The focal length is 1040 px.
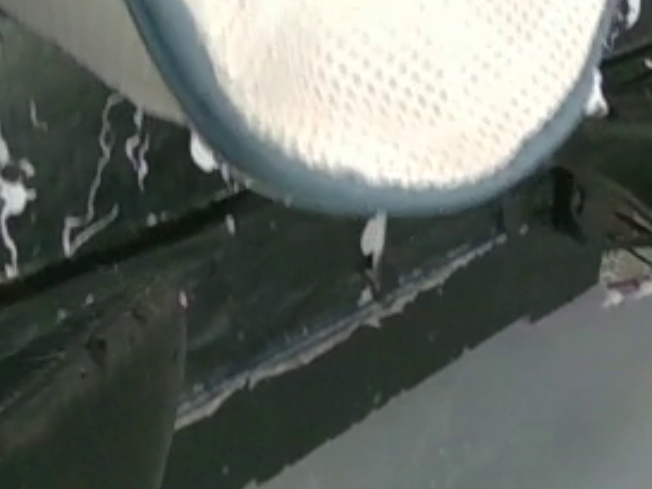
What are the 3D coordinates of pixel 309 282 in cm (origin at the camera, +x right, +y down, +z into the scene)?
(-0.5, 1.4, 39.4)

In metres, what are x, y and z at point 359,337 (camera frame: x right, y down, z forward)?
(0.015, 0.037, 0.424)

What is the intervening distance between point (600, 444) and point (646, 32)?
0.904ft

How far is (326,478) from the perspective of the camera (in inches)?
17.53

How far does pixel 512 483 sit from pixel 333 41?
0.459m

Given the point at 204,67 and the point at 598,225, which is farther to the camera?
the point at 598,225

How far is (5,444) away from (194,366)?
27.5 centimetres

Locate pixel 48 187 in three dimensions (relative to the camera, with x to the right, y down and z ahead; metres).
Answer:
(-0.076, -0.017, 0.298)

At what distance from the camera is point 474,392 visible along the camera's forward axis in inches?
20.09

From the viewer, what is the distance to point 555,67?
215 millimetres

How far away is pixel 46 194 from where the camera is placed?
0.980 ft

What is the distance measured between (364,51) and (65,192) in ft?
0.514

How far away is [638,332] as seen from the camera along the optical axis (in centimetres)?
63.0

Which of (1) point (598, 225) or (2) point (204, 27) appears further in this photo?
(1) point (598, 225)

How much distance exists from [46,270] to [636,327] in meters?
0.418

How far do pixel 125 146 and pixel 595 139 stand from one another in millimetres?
141

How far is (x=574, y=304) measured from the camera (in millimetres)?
552

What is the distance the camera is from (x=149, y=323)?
0.442ft

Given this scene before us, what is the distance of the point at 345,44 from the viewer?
0.540ft

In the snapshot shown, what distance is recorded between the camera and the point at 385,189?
0.610 feet
